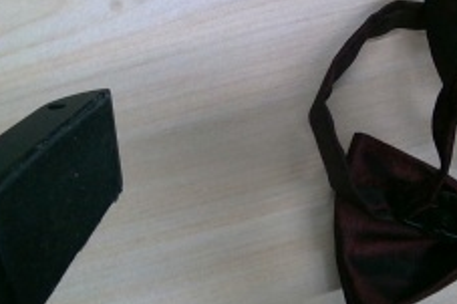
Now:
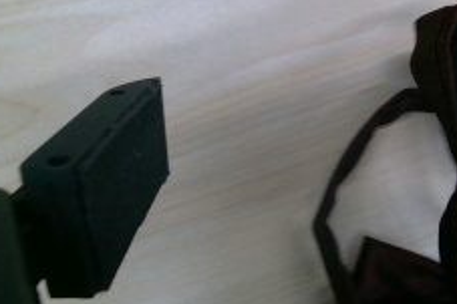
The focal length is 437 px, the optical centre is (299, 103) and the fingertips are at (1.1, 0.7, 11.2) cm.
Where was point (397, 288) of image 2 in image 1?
[382, 176]
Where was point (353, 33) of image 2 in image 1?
out of view
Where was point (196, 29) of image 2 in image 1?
out of view
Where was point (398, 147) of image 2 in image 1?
[387, 58]
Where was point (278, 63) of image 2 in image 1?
out of view
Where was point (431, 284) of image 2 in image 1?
[413, 175]
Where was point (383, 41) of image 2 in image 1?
out of view
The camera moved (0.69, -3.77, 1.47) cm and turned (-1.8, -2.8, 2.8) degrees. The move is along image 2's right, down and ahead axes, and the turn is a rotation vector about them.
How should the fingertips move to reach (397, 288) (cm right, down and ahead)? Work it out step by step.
Same point in image 1: (382, 176)
Lens distortion: small
Corrected for the turn = (382, 176) rotated by (1.8, 2.8, -2.8) degrees = (407, 158)
Disparity in y = 158 − 288 = -130 px
Pixels from centre = 158 − 103 = 55 px
Depth = (focal length × move down − pixels from centre × move ahead) ÷ disparity = (437 × (-3.77) − 55 × 1.47) ÷ (-130) = (-1647.49 − 80.85) ÷ (-130) = -1728.34 ÷ (-130) = 13.3 cm
Right of the camera = (x − centre x) × depth ÷ focal length = (397 − 299) × 13.3 ÷ 437 = 3.0 cm
Down from the camera = (y − centre y) × depth ÷ focal length = (288 − 103) × 13.3 ÷ 437 = 5.6 cm
Offset = (right, down, depth) − fingertips = (3.0, 5.6, 13.3) − (1.1, 0.7, 11.2) = (1.9, 4.9, 2.1) cm
Between the fingers? no
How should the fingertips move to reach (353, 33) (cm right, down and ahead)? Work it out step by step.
Same point in image 1: out of view, so can't triangulate
Depth by eye ≈ 14.5 cm
Right of the camera = (x − centre x) × depth ÷ focal length = (353 − 299) × 14.5 ÷ 437 = 1.8 cm
Down from the camera = (y − centre y) × depth ÷ focal length = (33 − 103) × 14.5 ÷ 437 = -2.3 cm
Offset = (right, down, depth) − fingertips = (1.8, -2.3, 14.5) − (1.1, 0.7, 11.2) = (0.7, -3.0, 3.3) cm
Between the fingers? no
